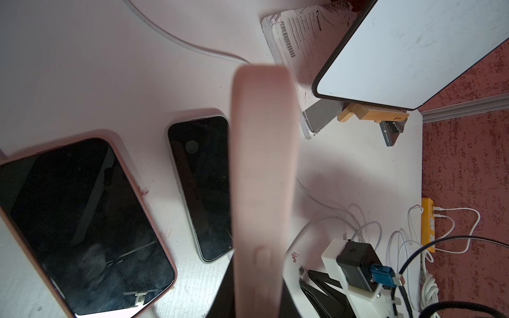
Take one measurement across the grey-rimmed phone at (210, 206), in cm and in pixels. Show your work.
Real size ≈ 14.8 cm
Edge pixels: (195, 118), (219, 257)
Apparent size = √((219 − 195)² + (257 − 118)²) = 141 px
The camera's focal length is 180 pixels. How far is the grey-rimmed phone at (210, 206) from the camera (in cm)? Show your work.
Distance from the camera = focal length × real size / apparent size = 180 × 14.8 / 141 = 18.9 cm
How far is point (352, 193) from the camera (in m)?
0.371
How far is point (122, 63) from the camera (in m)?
0.170
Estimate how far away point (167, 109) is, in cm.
18.9
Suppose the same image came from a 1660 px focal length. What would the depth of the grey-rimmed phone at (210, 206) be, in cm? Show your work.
Distance from the camera = focal length × real size / apparent size = 1660 × 14.8 / 141 = 174.2 cm
